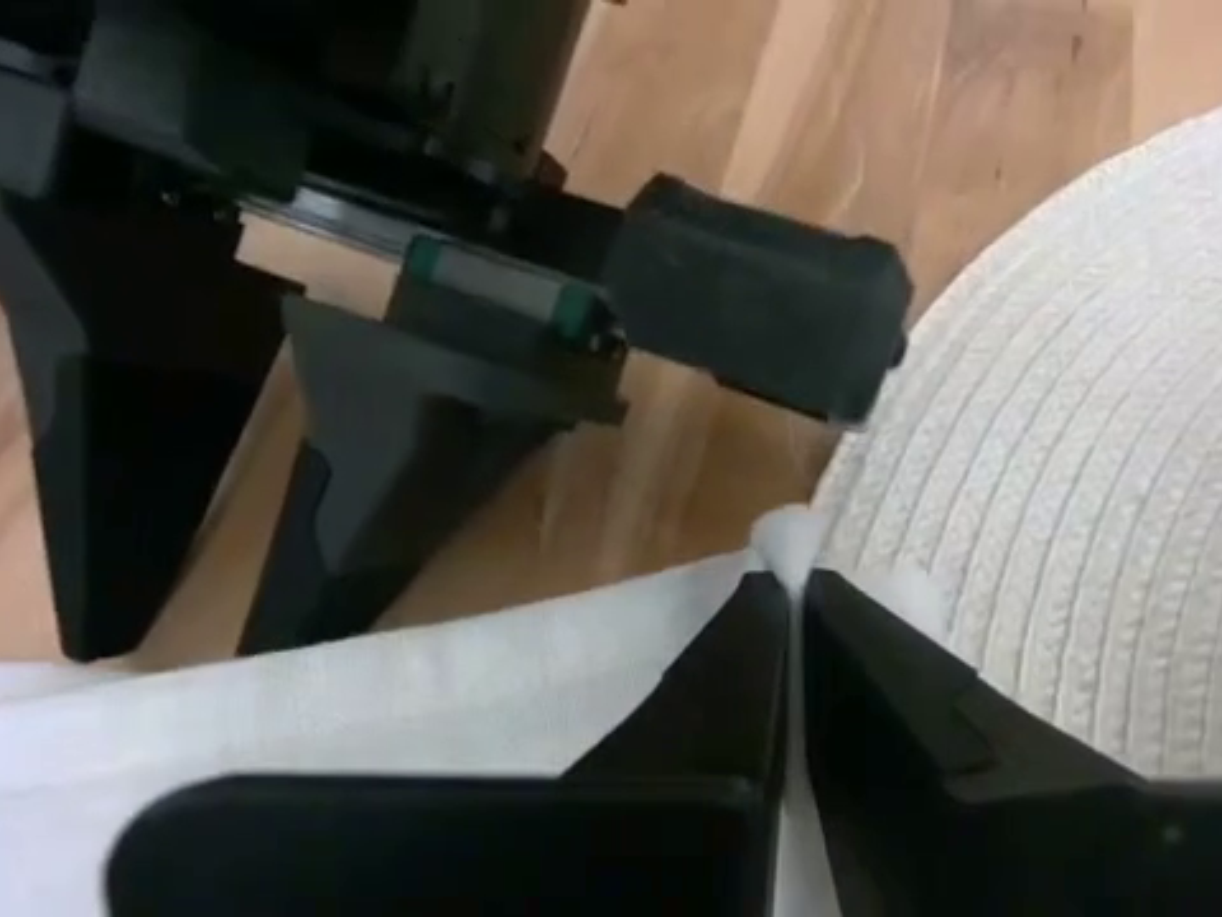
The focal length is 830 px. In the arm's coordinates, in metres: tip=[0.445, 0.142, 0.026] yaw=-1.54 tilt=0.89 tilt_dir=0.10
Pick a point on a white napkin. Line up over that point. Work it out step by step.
White napkin: pixel (36, 750)
Going straight down, the gripper lands at: (788, 666)
Gap right in the picture ≈ -0.115 m
Gap up in the picture ≈ -0.014 m
Picture right, in the arm's axes = (cos(yaw), sin(yaw)) = (cos(-1.54), sin(-1.54)) = (0.031, -1.000)
Picture up, in the arm's axes = (-sin(yaw), cos(yaw)) = (1.000, 0.031)
Move = gap right × picture right + gap up × picture up = -0.115 × (0.031, -1.000) + (-0.014) × (1.000, 0.031) = (-0.018, 0.115) m
Goal = tip + move = (0.445, 0.142) + (-0.018, 0.115) = (0.427, 0.257) m
Length of the move = √((-0.018)² + 0.115²) = 0.116 m
Lined up to begin with (within 0.02 m)? 0.116 ≥ 0.02, so no
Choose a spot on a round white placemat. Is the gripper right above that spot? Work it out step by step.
Round white placemat: pixel (1169, 449)
Going straight down, the gripper lands at: (788, 666)
Gap right in the picture ≈ 0.068 m
Gap up in the picture ≈ 0.037 m
Picture right, in the arm's axes = (cos(yaw), sin(yaw)) = (cos(-1.54), sin(-1.54)) = (0.031, -1.000)
Picture up, in the arm's axes = (-sin(yaw), cos(yaw)) = (1.000, 0.031)
Move = gap right × picture right + gap up × picture up = 0.068 × (0.031, -1.000) + 0.037 × (1.000, 0.031) = (0.039, -0.067) m
Goal = tip + move = (0.445, 0.142) + (0.039, -0.067) = (0.484, 0.075) m
Length of the move = √(0.039² + (-0.067)²) = 0.078 m
Lined up (within 0.02 m)? 0.078 ≥ 0.02, so no
